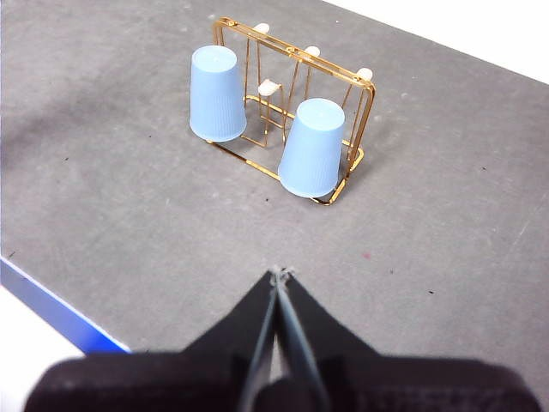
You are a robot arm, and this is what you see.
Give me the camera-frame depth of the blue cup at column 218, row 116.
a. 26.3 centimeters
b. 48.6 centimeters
b
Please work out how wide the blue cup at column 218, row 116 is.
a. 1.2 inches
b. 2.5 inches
b
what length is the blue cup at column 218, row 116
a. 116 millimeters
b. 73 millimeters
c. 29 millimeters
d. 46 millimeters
a
